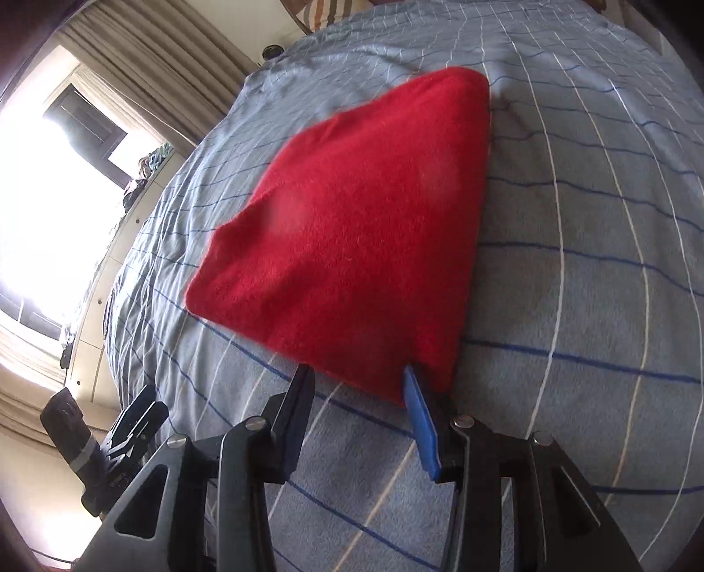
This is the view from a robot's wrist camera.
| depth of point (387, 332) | 4.2 inches |
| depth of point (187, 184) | 20.2 inches |
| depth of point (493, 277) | 4.4 inches |
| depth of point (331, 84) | 14.4 inches |
